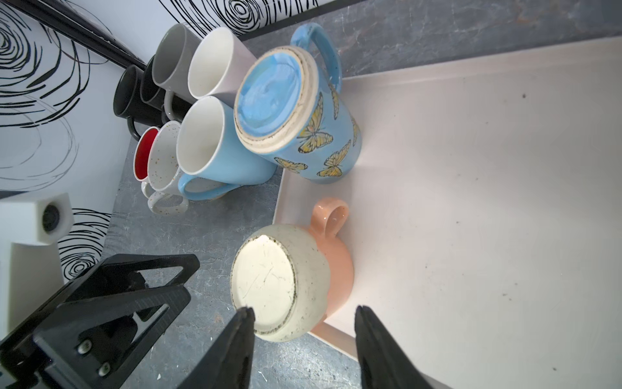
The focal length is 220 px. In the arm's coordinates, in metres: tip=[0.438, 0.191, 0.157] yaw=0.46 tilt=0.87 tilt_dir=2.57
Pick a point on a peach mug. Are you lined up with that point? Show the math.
Peach mug: at (292, 269)
Where the gripper would land, going straight down: (377, 280)
Gap right in the picture ≈ -0.036 m
Gap up in the picture ≈ 0.015 m
Picture right, in the arm's axes = (cos(yaw), sin(yaw)) = (cos(0.46), sin(0.46)) = (0.896, 0.444)
Picture up, in the arm's axes = (-sin(yaw), cos(yaw)) = (-0.444, 0.896)
Move = gap right · picture right + gap up · picture up = -0.036 · (0.896, 0.444) + 0.015 · (-0.444, 0.896) = (-0.039, -0.003) m
Target = tip + move = (0.438, 0.191) + (-0.039, -0.003) = (0.399, 0.188) m
Length of the move = √((-0.039)² + (-0.003)²) = 0.039 m
Lined up (within 0.02 m)? 0.039 ≥ 0.02, so no
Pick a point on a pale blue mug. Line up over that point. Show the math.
Pale blue mug: at (234, 165)
Where the gripper would land, going straight down: (377, 280)
Gap right in the picture ≈ -0.124 m
Gap up in the picture ≈ 0.112 m
Picture right, in the arm's axes = (cos(yaw), sin(yaw)) = (cos(0.46), sin(0.46)) = (0.896, 0.444)
Picture up, in the arm's axes = (-sin(yaw), cos(yaw)) = (-0.444, 0.896)
Move = gap right · picture right + gap up · picture up = -0.124 · (0.896, 0.444) + 0.112 · (-0.444, 0.896) = (-0.161, 0.045) m
Target = tip + move = (0.438, 0.191) + (-0.161, 0.045) = (0.277, 0.236) m
Length of the move = √((-0.161)² + 0.045²) = 0.167 m
Lined up to begin with (within 0.02 m)? 0.167 ≥ 0.02, so no
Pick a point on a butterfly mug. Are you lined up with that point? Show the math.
Butterfly mug: at (296, 126)
Where the gripper would land, going straight down: (377, 280)
Gap right in the picture ≈ -0.021 m
Gap up in the picture ≈ 0.106 m
Picture right, in the arm's axes = (cos(yaw), sin(yaw)) = (cos(0.46), sin(0.46)) = (0.896, 0.444)
Picture up, in the arm's axes = (-sin(yaw), cos(yaw)) = (-0.444, 0.896)
Move = gap right · picture right + gap up · picture up = -0.021 · (0.896, 0.444) + 0.106 · (-0.444, 0.896) = (-0.066, 0.086) m
Target = tip + move = (0.438, 0.191) + (-0.066, 0.086) = (0.372, 0.277) m
Length of the move = √((-0.066)² + 0.086²) = 0.108 m
Lined up (within 0.02 m)? 0.108 ≥ 0.02, so no
